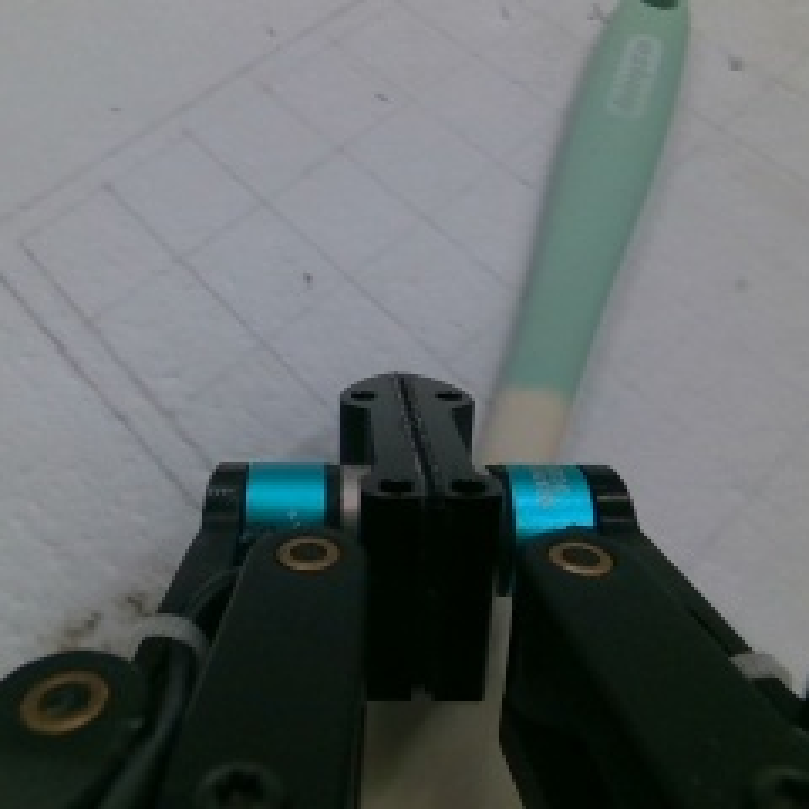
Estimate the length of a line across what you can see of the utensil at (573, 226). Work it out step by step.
Physical span: about 1.6 cm
Endpoints: (540, 217), (627, 242)
Span in the image = sqrt((627 - 540)^2 + (242 - 217)^2) = 91 px
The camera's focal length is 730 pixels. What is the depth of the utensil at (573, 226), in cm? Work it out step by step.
Depth = focal length * physical span / span in the image = 730 * 1.6 / 91 = 12.8 cm
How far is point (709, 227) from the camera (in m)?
0.136
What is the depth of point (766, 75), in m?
0.153
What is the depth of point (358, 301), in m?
0.129
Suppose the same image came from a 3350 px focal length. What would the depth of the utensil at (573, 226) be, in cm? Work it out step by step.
Depth = focal length * physical span / span in the image = 3350 * 1.6 / 91 = 58.9 cm
